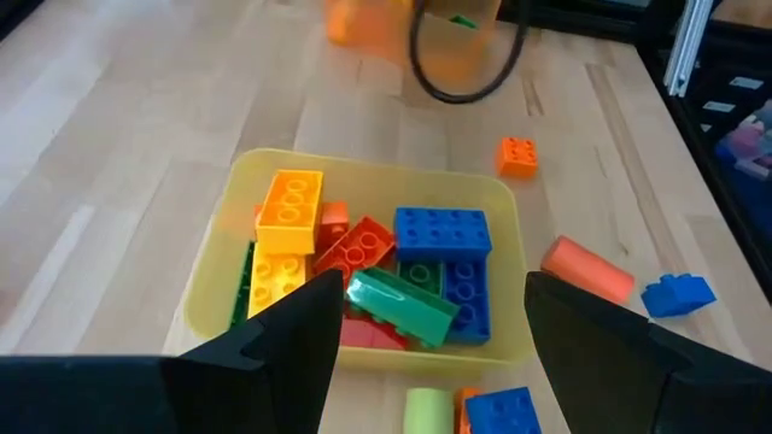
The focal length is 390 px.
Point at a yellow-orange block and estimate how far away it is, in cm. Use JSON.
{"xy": [287, 221], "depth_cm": 22.2}
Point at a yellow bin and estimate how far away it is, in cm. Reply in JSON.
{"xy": [376, 187], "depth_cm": 28.0}
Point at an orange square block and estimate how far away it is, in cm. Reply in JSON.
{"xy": [467, 392], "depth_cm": 23.4}
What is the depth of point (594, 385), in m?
0.07
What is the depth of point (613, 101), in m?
0.46
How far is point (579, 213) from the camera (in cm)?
35.4
